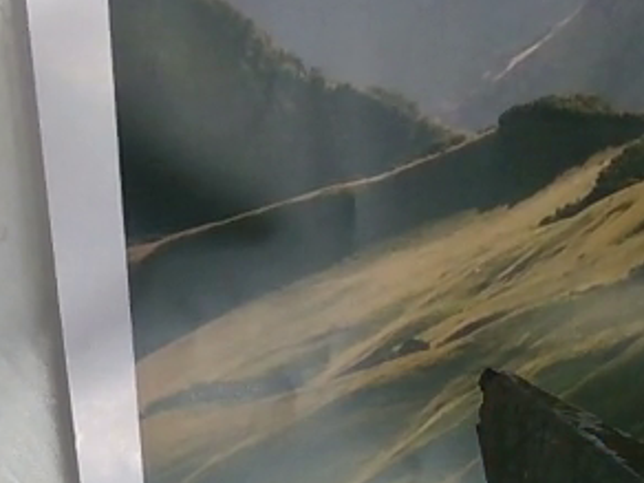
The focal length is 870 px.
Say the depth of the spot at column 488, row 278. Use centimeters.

approximately 19.7 centimeters

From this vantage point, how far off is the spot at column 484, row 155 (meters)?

approximately 0.181 meters

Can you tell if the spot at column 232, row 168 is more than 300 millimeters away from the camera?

no

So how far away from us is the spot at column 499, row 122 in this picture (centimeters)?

approximately 18.0 centimeters

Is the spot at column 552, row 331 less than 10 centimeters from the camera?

no

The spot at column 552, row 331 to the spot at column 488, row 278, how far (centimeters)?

approximately 3.1 centimeters

